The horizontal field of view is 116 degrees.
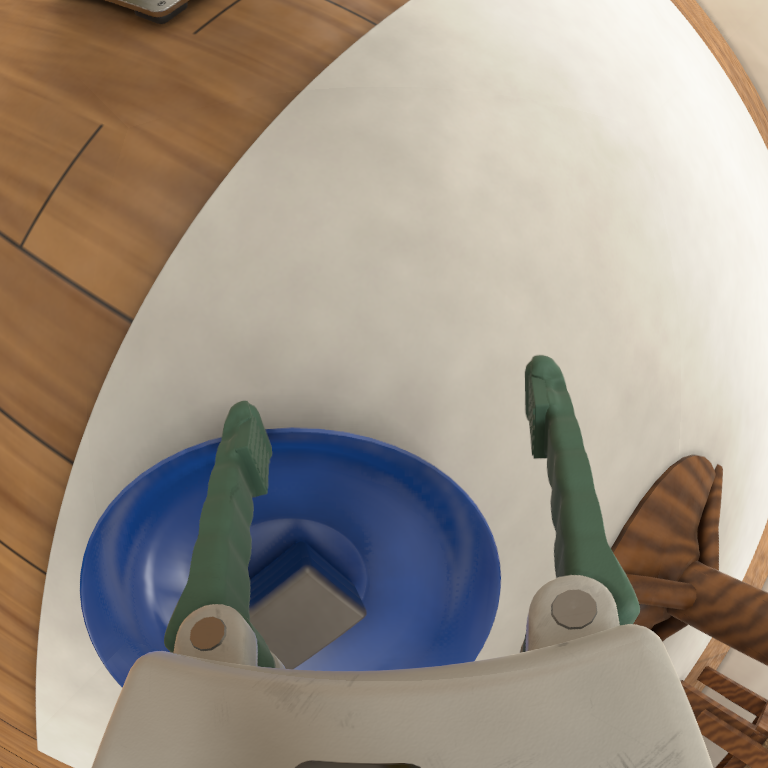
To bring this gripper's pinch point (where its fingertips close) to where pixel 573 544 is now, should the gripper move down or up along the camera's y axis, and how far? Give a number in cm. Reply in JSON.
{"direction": "down", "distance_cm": 2.6}

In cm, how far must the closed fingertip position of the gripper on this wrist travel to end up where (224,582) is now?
11.1

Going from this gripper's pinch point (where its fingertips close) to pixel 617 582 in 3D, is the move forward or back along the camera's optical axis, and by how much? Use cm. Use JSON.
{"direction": "back", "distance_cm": 11.5}

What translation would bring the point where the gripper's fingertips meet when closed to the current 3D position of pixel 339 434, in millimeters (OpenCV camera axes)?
(-27, 15, 23)

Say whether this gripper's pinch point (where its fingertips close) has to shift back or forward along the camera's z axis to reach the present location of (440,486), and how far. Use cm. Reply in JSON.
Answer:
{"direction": "forward", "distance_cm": 5.7}

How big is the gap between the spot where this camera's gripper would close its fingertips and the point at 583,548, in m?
0.12

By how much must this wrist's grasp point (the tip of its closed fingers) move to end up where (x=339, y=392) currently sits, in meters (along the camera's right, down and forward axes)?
(-0.037, -0.005, 0.104)

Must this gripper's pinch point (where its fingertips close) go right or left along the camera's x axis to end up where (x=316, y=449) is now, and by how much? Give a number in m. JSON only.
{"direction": "left", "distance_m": 0.047}

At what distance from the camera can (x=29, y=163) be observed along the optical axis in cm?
19.1

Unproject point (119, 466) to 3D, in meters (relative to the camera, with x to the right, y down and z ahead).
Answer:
(-0.198, 0.062, 0.231)

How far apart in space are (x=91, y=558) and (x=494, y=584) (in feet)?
0.90

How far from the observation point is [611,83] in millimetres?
365

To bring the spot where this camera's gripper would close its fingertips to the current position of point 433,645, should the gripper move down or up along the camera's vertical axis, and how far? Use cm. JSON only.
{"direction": "down", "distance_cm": 22.0}

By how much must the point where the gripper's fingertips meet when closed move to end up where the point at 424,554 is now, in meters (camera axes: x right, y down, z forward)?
(0.029, 0.128, 0.112)

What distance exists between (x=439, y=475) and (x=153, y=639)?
0.26 metres

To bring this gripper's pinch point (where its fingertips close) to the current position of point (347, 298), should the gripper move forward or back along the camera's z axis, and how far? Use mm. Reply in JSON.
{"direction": "forward", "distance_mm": 100}

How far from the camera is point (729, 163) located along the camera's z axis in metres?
0.52

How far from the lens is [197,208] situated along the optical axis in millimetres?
253

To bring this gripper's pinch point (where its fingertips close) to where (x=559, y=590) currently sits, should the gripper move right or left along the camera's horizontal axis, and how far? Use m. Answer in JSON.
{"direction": "right", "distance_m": 0.031}

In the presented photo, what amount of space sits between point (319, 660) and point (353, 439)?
23.7 centimetres
